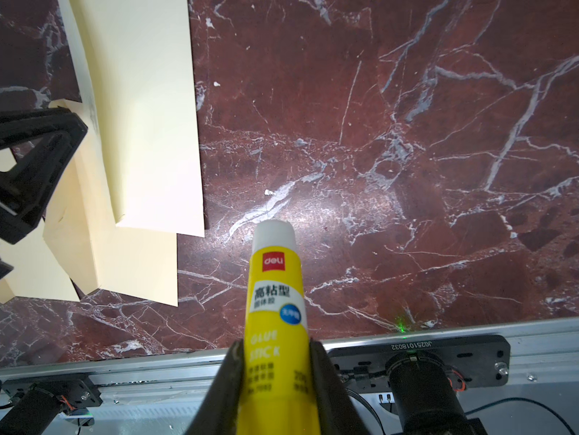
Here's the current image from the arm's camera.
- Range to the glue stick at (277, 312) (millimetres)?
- 90 millimeters
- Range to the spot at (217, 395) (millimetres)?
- 66 millimeters
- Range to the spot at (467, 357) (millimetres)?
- 308 millimeters
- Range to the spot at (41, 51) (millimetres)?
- 203 millimeters
